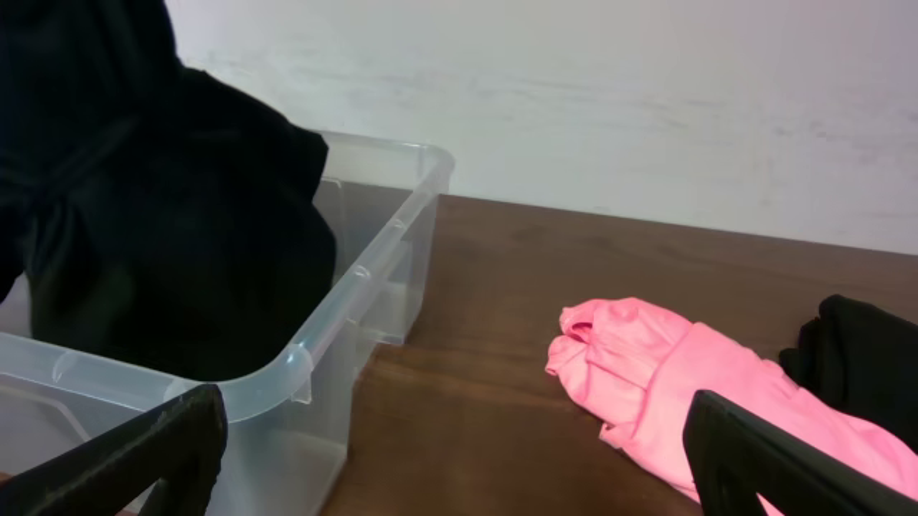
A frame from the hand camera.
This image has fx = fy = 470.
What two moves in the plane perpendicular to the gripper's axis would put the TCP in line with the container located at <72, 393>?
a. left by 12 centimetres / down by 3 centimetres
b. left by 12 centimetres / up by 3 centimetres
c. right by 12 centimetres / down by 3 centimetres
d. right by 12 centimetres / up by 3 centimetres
a. left by 12 centimetres / down by 3 centimetres

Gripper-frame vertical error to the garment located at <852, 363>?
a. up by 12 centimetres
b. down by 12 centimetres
b. down by 12 centimetres

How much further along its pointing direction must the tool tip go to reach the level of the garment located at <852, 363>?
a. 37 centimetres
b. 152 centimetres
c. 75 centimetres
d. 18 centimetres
d. 18 centimetres

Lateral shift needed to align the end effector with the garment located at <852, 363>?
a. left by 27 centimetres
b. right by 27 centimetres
b. right by 27 centimetres

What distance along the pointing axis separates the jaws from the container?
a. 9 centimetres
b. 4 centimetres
b. 4 centimetres

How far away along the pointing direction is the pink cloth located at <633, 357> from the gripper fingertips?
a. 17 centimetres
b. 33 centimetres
a. 17 centimetres

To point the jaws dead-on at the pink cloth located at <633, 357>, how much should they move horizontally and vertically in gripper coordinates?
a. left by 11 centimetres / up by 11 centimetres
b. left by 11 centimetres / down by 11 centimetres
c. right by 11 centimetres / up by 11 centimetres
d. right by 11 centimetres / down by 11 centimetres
d. right by 11 centimetres / down by 11 centimetres

